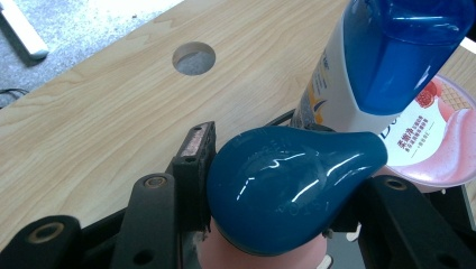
Would a person carrying the blue teardrop-shaped bottle cap at pixel (287, 172) over to the blue-capped bottle at pixel (397, 37) have to move it toward the right or the left side of the photo?
=> Right
Tell me whether the blue-capped bottle at pixel (397, 37) needs to go down or up in the image to reach the blue teardrop-shaped bottle cap at pixel (287, 172).
=> Down
Does the blue teardrop-shaped bottle cap at pixel (287, 172) measure narrower than 2 centimeters? Yes or no?
=> No
